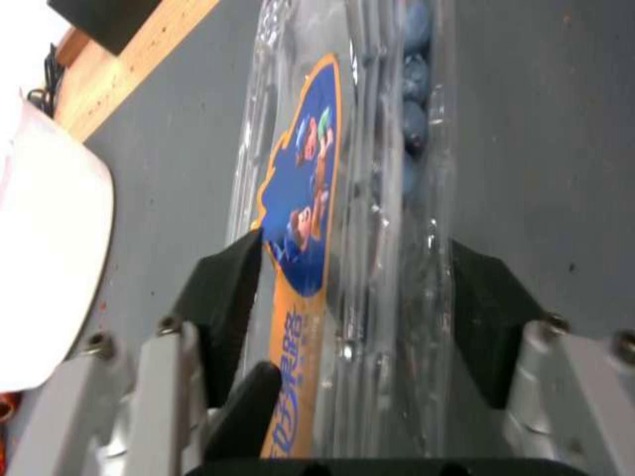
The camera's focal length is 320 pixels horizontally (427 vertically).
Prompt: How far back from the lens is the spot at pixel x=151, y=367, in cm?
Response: around 6.7 centimeters

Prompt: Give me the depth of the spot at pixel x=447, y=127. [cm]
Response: around 15.0 centimeters

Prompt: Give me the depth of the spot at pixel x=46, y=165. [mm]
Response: around 264 millimeters

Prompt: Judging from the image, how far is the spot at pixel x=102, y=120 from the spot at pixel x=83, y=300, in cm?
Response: around 20.9 centimeters

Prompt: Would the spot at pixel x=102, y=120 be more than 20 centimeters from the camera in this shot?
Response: yes

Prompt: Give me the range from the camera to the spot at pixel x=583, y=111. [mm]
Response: around 122 millimeters

